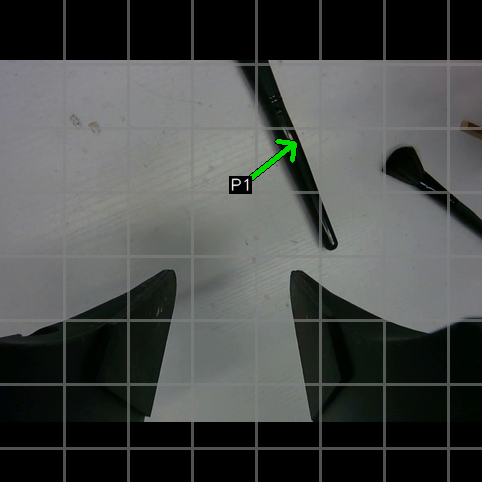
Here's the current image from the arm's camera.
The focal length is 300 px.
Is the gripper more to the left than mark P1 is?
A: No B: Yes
B: Yes
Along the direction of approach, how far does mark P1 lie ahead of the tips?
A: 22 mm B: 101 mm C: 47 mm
B: 101 mm
